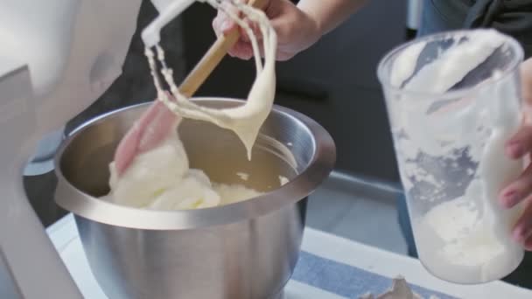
Calculate the distance from the point at (154, 155) to the plastic container at (457, 149). Answer in millimeters. Just the number.
264
What is the distance between the camera and the metal bowl rim at (199, 216)? Answer in millimeters. Just the number.
760
Is it the case that the point at (174, 198) is closer to the camera than the point at (77, 17)? (yes/no)
No
Looking at this photo, what's the depth of the point at (154, 155)? Answer in millimeters. Just the number.
856
Please report the distance between the lens and the point at (99, 208). Answer in millimeters. Just the number.
772
